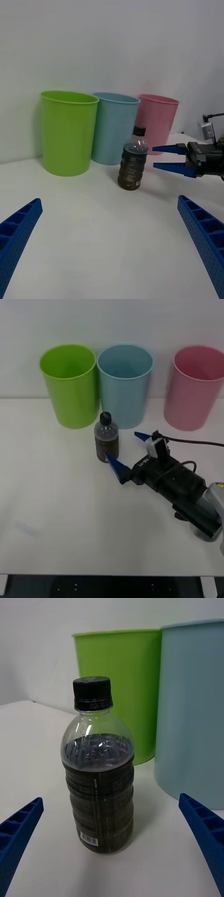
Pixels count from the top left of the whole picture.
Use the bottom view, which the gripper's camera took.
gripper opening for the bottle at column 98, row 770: 62 mm
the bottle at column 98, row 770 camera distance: 145 mm
